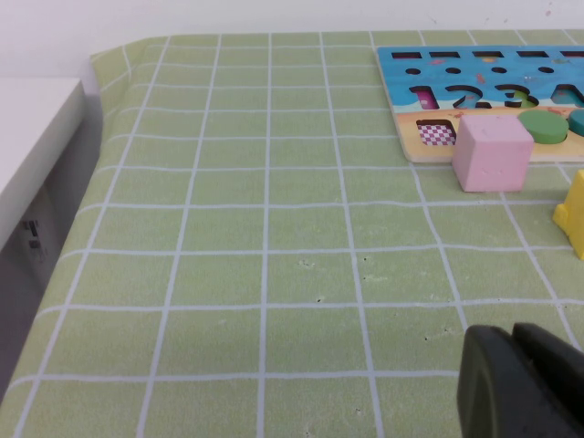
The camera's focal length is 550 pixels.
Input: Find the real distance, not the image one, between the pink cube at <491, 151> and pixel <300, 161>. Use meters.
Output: 0.121 metres
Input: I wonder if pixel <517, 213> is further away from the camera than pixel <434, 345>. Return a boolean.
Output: true
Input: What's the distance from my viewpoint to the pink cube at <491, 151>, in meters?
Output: 0.331 metres
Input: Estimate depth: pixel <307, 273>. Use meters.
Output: 0.293 metres
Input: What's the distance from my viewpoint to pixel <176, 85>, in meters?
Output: 0.461 metres
